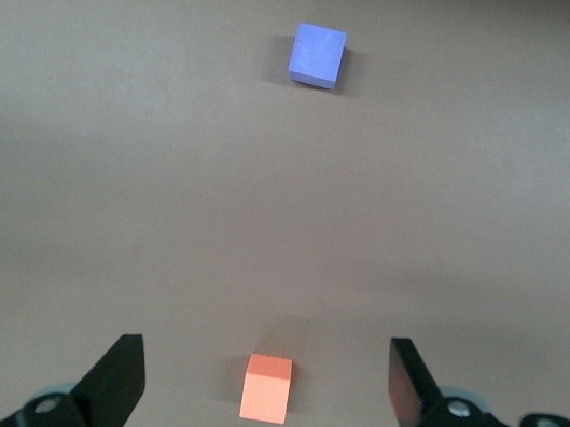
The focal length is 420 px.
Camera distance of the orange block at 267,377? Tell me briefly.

The orange block at 267,377 has a depth from the camera of 55cm.

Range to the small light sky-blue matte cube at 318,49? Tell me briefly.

In camera coordinates, the small light sky-blue matte cube at 318,49 has a depth of 51cm.

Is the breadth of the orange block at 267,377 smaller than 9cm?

Yes

